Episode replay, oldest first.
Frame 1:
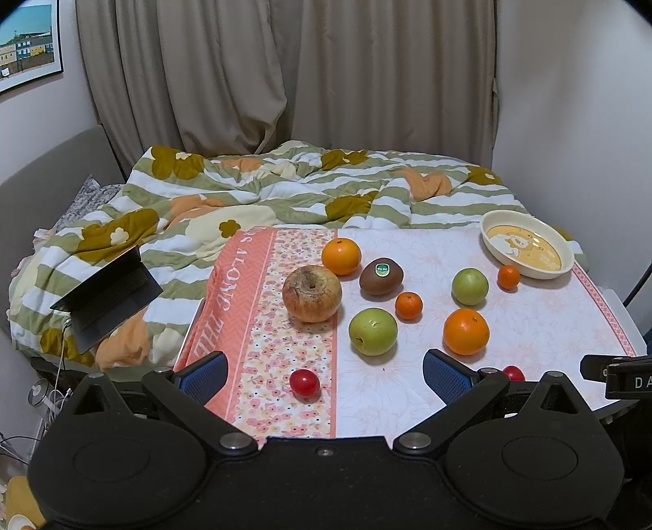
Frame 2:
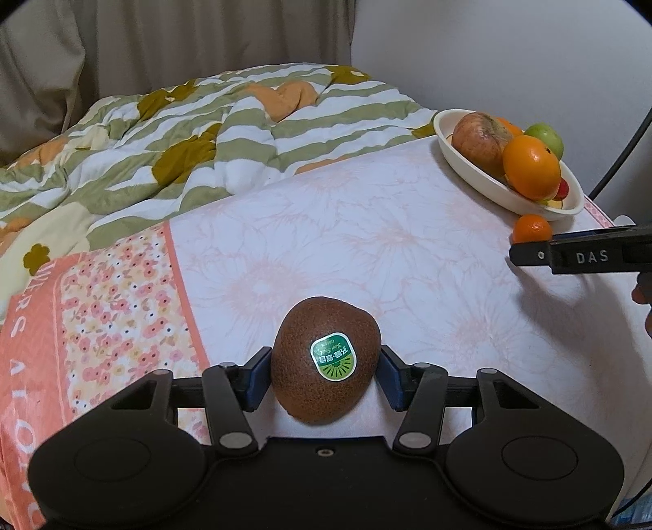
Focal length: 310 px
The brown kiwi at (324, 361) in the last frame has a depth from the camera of 126 mm.
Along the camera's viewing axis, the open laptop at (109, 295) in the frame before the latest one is 700 mm out.
